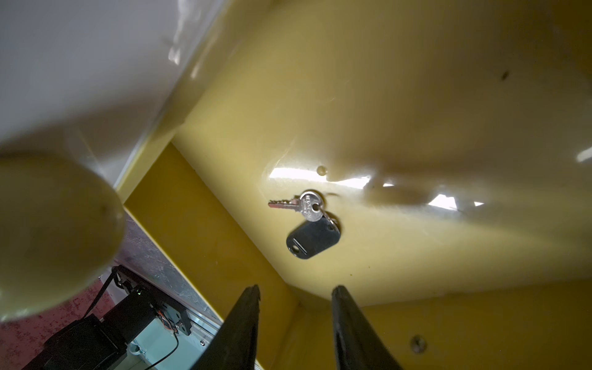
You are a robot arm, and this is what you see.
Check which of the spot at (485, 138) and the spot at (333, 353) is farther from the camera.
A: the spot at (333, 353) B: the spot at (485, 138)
A
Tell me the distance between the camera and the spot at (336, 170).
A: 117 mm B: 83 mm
A
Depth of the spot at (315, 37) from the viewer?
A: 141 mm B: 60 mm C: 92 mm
C
